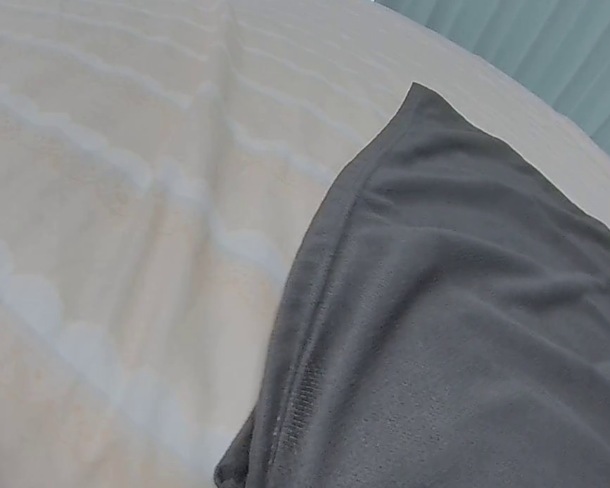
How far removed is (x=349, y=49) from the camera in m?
0.449

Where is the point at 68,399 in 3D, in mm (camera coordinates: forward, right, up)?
(85, -68, -43)

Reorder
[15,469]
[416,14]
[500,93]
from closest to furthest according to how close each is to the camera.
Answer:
[15,469] → [500,93] → [416,14]

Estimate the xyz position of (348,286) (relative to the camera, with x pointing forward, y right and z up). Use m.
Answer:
(0.145, 0.017, -0.016)

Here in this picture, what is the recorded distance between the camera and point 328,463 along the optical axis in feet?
0.305

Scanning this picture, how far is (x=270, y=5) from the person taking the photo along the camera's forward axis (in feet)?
1.680

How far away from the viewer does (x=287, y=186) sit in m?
0.185

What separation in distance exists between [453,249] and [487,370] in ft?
0.222

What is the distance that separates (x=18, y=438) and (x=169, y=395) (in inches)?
2.08

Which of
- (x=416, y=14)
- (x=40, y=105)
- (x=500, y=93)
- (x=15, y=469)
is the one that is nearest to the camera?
(x=15, y=469)

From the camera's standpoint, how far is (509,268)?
206mm

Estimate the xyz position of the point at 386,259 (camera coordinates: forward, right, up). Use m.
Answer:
(0.160, 0.035, -0.006)

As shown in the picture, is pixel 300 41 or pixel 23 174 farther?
pixel 300 41

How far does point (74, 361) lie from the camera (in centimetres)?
9.1

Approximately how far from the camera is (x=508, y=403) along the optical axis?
0.434 ft

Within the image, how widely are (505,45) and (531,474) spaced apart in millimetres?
1711

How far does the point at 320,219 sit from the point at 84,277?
0.334ft

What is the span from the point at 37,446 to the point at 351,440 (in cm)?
9.8

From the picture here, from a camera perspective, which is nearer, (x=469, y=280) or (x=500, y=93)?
(x=469, y=280)

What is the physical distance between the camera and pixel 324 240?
157 mm

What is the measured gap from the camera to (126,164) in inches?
6.14

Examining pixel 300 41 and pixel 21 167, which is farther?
pixel 300 41

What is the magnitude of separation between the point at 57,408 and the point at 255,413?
6.1 centimetres
